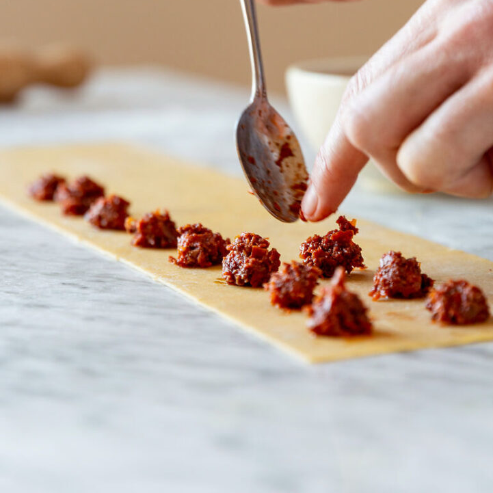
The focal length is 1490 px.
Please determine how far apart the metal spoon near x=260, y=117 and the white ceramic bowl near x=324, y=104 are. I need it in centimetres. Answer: Taking depth into account, the metal spoon near x=260, y=117 and the white ceramic bowl near x=324, y=104 are 5.8 cm apart.
